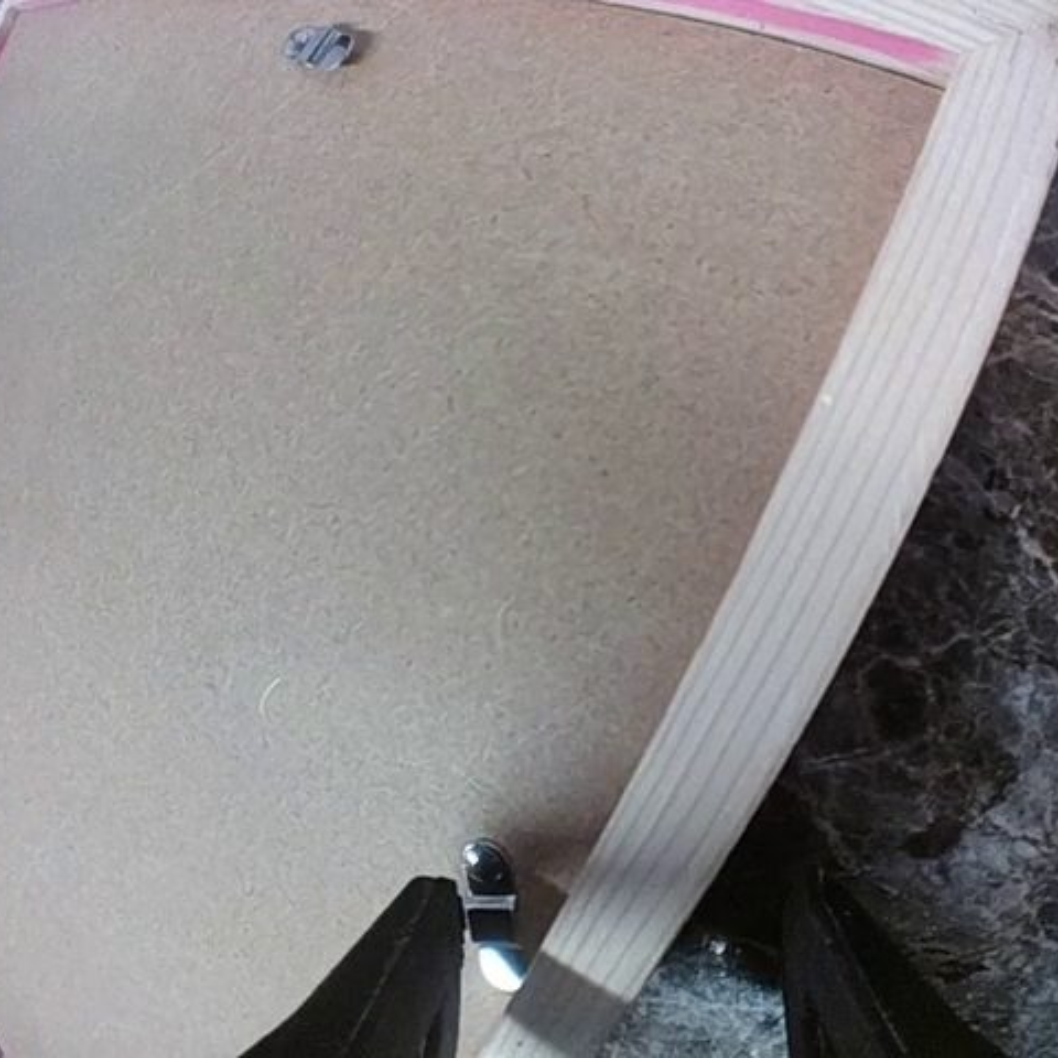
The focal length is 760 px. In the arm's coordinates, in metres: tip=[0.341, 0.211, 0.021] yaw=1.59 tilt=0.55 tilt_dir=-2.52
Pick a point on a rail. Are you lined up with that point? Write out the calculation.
Rail: pixel (862, 508)
Going straight down, the gripper lands at: (629, 907)
Error right in the picture: about 0.029 m
Error up in the picture: about 0.054 m
Picture right, in the arm's axes = (cos(yaw), sin(yaw)) = (cos(1.59), sin(1.59)) = (-0.019, 1.000)
Picture up, in the arm's axes = (-sin(yaw), cos(yaw)) = (-1.000, -0.019)
Move = error right * picture right + error up * picture up = 0.029 * (-0.019, 1.000) + 0.054 * (-1.000, -0.019) = (-0.055, 0.028) m
Target = tip + move = (0.341, 0.211) + (-0.055, 0.028) = (0.286, 0.239) m
Distance to move = sqrt((-0.055)^2 + 0.028^2) = 0.062 m
Lined up (within 0.02 m)? 0.062 >= 0.02, so no
